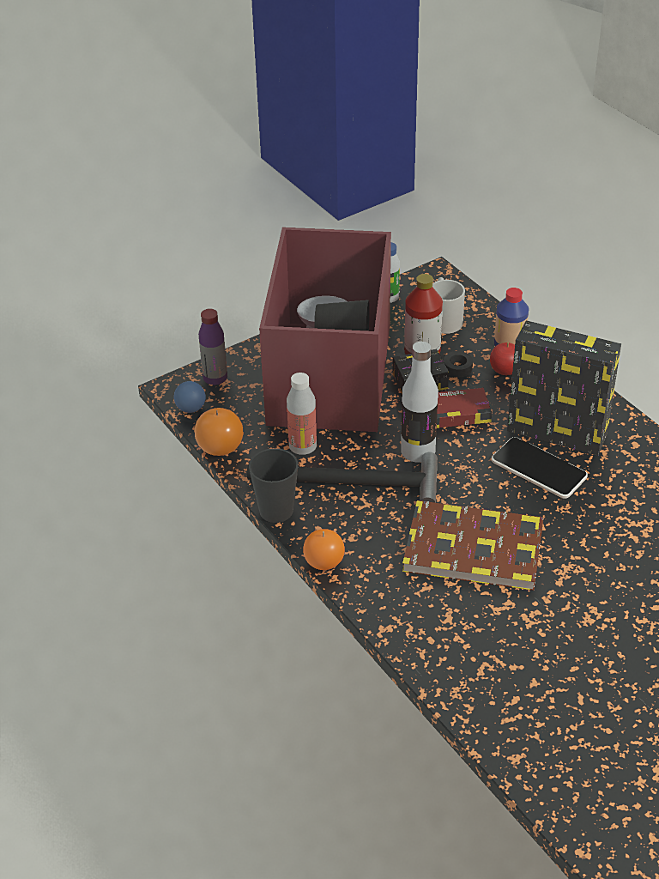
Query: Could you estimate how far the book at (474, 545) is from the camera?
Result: Approximately 2.23 metres.
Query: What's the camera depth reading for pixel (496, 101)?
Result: 4.59 metres from the camera.
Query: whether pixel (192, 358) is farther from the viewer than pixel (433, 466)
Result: Yep
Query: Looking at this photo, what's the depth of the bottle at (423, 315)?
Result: Looks like 2.53 metres.
